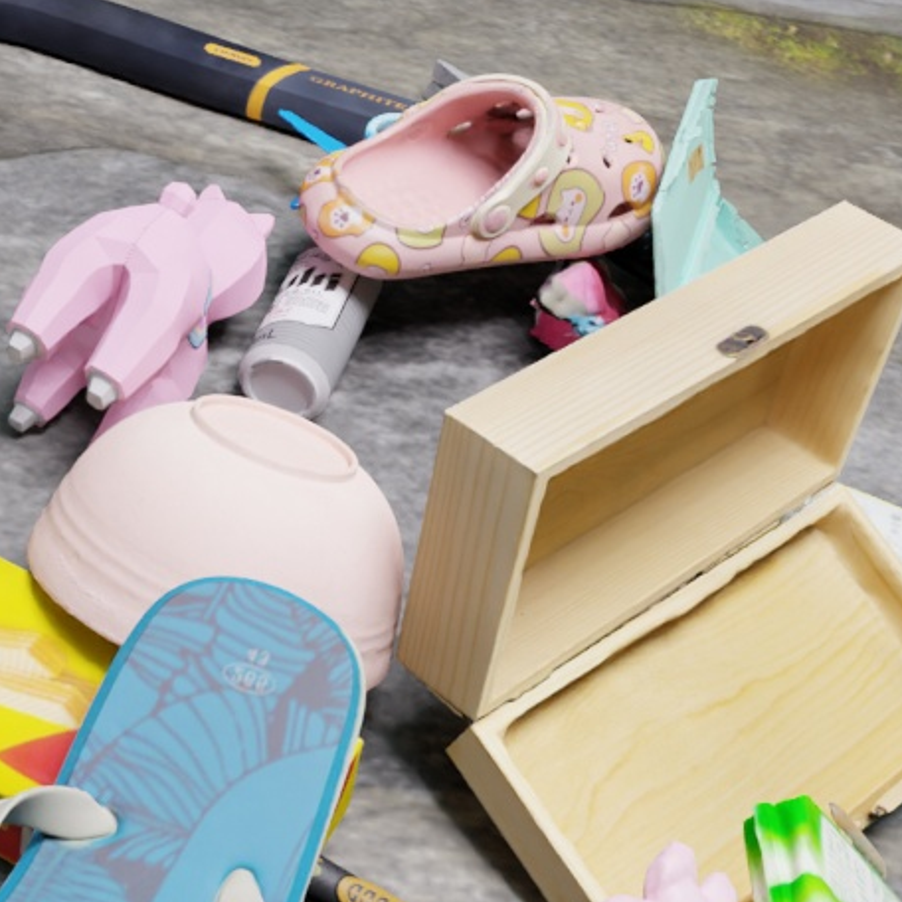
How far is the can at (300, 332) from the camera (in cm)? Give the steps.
Edge pixels: (341, 265), (271, 405)
Real size parallel to the image plane ≈ 7.3 cm
Apparent size = sqrt((341 - 271)^2 + (405 - 265)^2) = 157 px
Focal length ≈ 1820 px
Distance = focal length * real size / apparent size = 1820 * 7.3 / 157 = 84.6 cm
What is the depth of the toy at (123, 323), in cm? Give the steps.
Edge pixels: (189, 186), (19, 433)
Real size parallel to the image plane ≈ 13.1 cm
Apparent size = sqrt((189 - 19)^2 + (433 - 186)^2) = 300 px
Distance = focal length * real size / apparent size = 1820 * 13.1 / 300 = 79.5 cm
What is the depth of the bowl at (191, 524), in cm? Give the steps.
Edge pixels: (25, 552), (405, 550)
Real size parallel to the image plane ≈ 14.6 cm
Apparent size = sqrt((405 - 25)^2 + (552 - 550)^2) = 380 px
Distance = focal length * real size / apparent size = 1820 * 14.6 / 380 = 69.9 cm
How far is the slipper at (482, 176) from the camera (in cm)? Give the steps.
Edge pixels: (300, 195), (666, 153)
Real size parallel to the image plane ≈ 17.3 cm
Apparent size = sqrt((666 - 300)^2 + (195 - 153)^2) = 368 px
Distance = focal length * real size / apparent size = 1820 * 17.3 / 368 = 85.6 cm
